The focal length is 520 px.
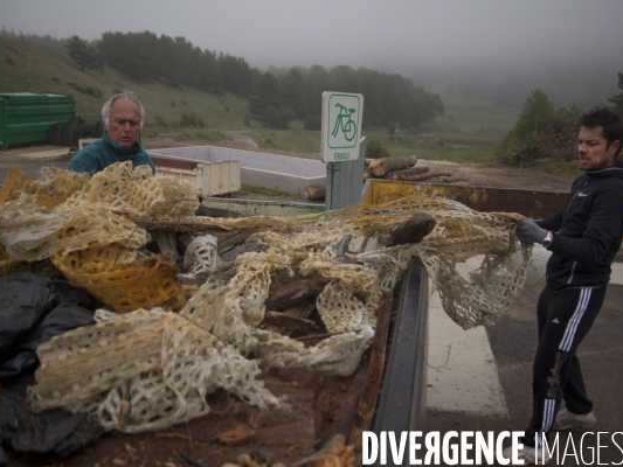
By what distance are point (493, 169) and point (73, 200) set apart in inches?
918

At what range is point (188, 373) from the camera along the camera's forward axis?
1536 mm

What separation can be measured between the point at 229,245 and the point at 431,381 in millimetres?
2428

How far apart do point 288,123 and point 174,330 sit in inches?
2162

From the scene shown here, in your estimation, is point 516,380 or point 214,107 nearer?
point 516,380

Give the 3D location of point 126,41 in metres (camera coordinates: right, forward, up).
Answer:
(-22.35, 62.90, 23.27)

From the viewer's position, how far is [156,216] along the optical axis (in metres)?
2.59

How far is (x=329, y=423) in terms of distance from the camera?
1.58 m

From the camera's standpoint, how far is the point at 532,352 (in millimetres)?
4847

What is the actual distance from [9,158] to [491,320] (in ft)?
64.4

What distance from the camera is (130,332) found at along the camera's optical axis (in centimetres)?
160

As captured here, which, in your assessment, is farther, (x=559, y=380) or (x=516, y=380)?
(x=516, y=380)

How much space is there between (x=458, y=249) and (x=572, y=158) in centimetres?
2352

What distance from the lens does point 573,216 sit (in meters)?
2.96

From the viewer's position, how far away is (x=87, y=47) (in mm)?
52180

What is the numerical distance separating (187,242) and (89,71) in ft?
179

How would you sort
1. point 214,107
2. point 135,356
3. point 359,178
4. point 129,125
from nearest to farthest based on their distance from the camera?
1. point 135,356
2. point 129,125
3. point 359,178
4. point 214,107

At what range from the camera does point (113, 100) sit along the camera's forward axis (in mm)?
3407

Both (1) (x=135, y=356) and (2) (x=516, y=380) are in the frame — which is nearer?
(1) (x=135, y=356)

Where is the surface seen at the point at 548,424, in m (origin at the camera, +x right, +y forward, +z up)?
(1.42, 3.08, -1.14)

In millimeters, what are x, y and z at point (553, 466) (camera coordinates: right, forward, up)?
(1544, 3295, -1488)

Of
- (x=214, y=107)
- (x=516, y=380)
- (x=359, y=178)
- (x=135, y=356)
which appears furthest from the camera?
(x=214, y=107)

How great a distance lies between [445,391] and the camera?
419 centimetres
